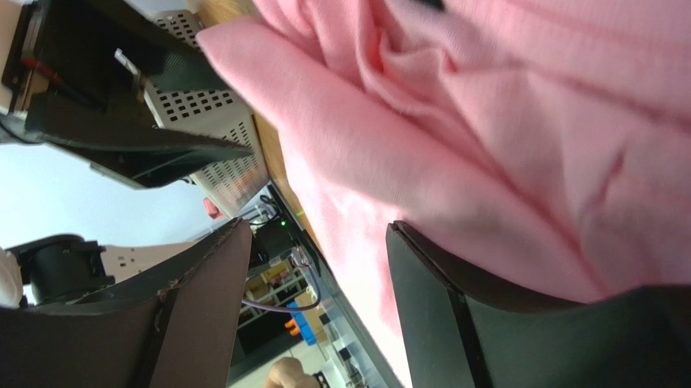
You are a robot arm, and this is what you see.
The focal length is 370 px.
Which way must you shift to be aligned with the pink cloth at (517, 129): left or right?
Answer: For the pink cloth at (517, 129), it's right.
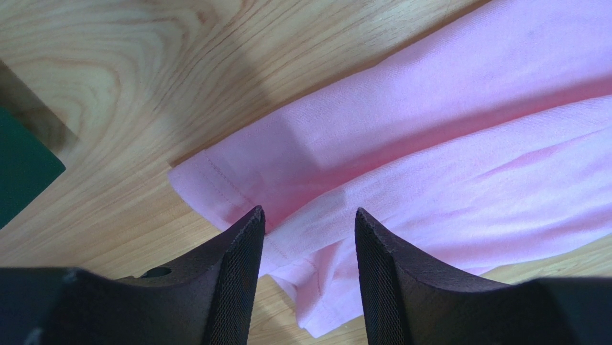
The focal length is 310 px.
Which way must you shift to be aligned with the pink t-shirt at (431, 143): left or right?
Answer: For the pink t-shirt at (431, 143), it's right.
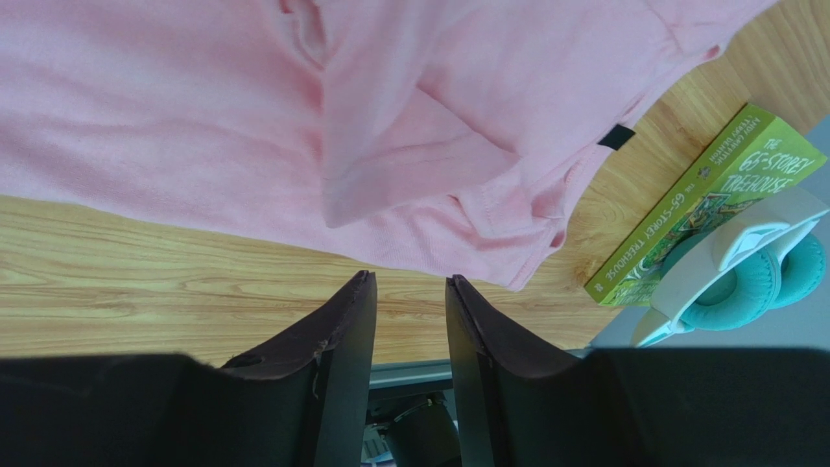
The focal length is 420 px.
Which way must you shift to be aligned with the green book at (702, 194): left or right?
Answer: For the green book at (702, 194), it's right.
